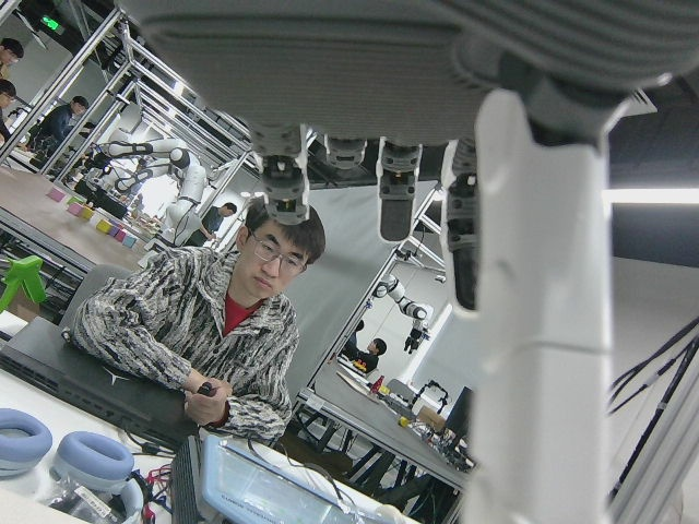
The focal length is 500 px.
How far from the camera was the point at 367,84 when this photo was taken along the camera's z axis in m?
0.094

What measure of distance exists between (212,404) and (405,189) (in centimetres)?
83.5

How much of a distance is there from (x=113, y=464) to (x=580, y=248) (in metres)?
0.681

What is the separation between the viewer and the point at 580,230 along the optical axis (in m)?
0.078

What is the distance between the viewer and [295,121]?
10.7 centimetres

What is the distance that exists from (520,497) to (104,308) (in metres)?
1.052

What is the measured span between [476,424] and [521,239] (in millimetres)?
32

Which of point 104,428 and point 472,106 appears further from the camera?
point 104,428

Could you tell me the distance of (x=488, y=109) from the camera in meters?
0.086

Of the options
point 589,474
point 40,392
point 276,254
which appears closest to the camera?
point 589,474

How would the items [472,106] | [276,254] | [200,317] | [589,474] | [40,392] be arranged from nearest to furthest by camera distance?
[589,474] → [472,106] → [40,392] → [276,254] → [200,317]

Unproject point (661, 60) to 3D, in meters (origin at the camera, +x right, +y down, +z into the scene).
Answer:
(0.044, -0.028, 0.071)

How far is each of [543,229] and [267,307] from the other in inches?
48.31

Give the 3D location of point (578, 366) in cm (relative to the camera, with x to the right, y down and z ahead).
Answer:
(3.4, 1.6, 7.7)

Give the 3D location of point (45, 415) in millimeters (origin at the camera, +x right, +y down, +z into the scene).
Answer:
(-441, 224, 725)

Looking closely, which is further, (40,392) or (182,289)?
(182,289)

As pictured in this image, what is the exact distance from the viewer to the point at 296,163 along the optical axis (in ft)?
0.598

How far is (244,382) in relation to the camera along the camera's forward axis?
3.959ft

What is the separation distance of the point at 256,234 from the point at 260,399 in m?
0.404

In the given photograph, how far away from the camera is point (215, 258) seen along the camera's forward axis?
1.220 meters

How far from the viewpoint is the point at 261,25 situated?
82 millimetres

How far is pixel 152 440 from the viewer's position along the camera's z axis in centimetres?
85.8

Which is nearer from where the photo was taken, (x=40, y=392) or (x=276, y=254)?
(x=40, y=392)
